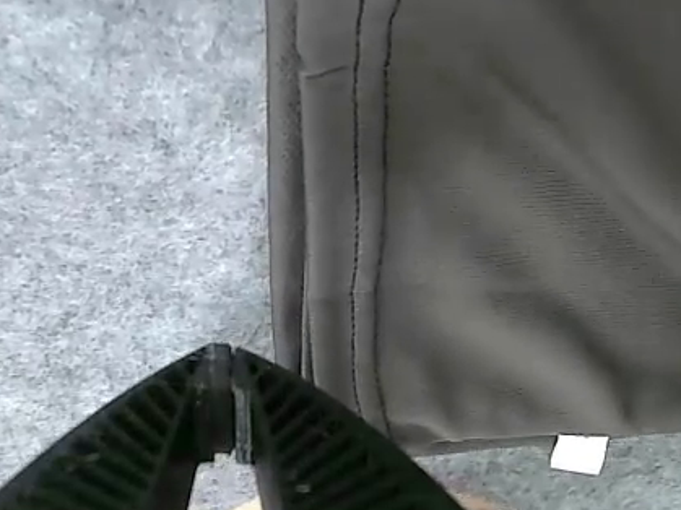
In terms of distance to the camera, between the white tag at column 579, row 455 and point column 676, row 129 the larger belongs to the white tag at column 579, row 455.
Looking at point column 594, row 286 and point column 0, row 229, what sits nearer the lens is point column 0, row 229.
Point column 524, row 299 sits twenty centimetres from the camera.
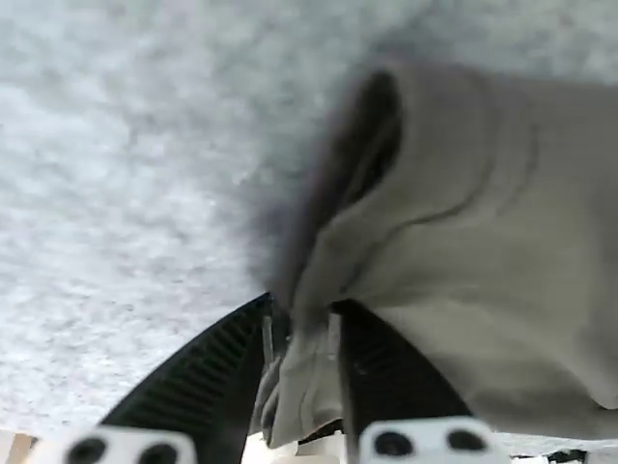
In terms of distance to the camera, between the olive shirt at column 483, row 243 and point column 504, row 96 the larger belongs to the olive shirt at column 483, row 243.
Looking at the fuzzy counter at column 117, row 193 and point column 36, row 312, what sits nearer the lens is the fuzzy counter at column 117, row 193.
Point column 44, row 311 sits thirteen centimetres from the camera.
